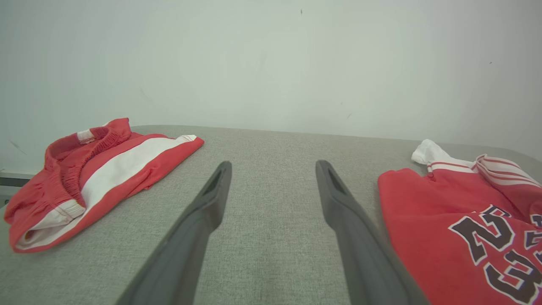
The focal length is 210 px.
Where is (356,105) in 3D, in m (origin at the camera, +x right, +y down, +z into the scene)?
(0.247, -0.164, 0.589)

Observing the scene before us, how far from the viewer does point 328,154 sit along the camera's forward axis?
14.24 inches

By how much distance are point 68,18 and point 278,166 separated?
2.040ft

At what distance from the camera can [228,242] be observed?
7.91 inches

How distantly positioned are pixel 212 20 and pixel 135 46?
20.4cm

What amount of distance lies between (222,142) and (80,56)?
18.65 inches

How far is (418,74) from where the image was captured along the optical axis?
0.553 meters

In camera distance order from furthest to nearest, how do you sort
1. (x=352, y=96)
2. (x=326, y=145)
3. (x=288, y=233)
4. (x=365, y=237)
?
(x=352, y=96)
(x=326, y=145)
(x=288, y=233)
(x=365, y=237)

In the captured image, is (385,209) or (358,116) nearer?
(385,209)

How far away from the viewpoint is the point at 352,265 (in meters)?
0.064

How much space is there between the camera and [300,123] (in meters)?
0.606

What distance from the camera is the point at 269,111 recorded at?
0.585 metres

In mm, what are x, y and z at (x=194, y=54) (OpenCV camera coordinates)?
(-194, -270, 503)

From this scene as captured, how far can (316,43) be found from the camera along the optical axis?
506mm

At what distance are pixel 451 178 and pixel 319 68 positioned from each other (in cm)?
39.2

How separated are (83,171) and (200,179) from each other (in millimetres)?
140

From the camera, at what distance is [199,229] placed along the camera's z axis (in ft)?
0.241

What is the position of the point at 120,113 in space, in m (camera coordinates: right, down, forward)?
(-0.427, -0.136, 0.560)

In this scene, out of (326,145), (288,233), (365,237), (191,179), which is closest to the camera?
(365,237)

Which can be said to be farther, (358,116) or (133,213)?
(358,116)

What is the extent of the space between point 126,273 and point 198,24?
524 mm

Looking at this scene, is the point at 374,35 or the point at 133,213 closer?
the point at 133,213

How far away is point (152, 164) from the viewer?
26.9 cm
